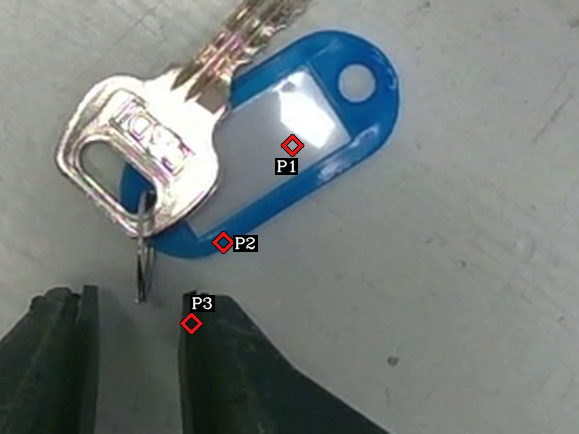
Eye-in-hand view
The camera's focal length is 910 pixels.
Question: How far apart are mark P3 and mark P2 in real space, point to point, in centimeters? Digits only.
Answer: 1.5

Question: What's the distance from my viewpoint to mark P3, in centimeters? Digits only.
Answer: 14.3

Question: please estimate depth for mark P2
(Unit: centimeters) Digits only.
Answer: 15.0

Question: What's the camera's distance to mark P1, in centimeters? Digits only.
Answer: 15.0

